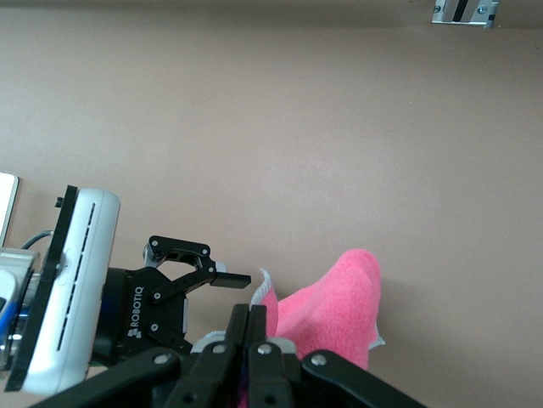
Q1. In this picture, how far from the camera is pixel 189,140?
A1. Approximately 0.586m

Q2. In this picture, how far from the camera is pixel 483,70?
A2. Approximately 0.456m

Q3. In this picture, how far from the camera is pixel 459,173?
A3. Approximately 0.449m

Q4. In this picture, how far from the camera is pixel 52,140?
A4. Approximately 0.689m

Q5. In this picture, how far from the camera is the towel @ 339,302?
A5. Approximately 0.194m

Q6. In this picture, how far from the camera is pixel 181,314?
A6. Approximately 0.310m

